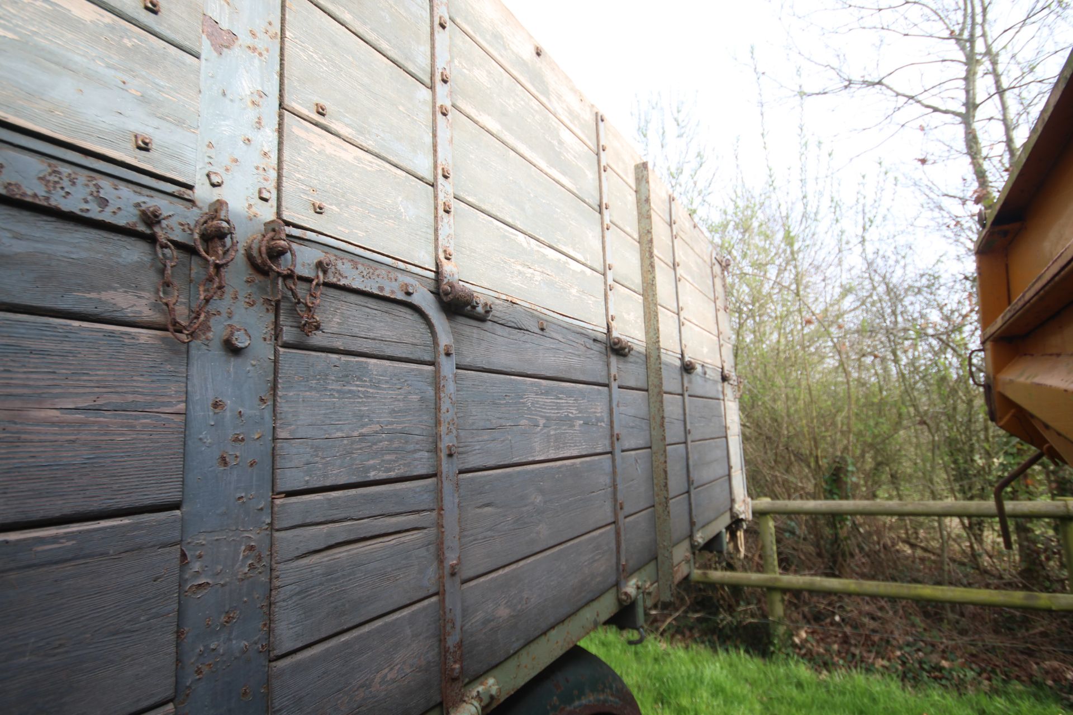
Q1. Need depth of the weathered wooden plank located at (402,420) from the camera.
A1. About 89.8 centimetres from the camera.

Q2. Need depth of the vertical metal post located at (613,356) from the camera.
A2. About 154.9 centimetres from the camera.

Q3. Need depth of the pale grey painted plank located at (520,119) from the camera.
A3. About 127.2 centimetres from the camera.

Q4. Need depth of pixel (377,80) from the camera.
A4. About 92.5 centimetres from the camera.

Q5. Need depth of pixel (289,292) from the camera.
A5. About 76.4 centimetres from the camera.

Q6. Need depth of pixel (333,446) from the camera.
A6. About 80.5 centimetres from the camera.

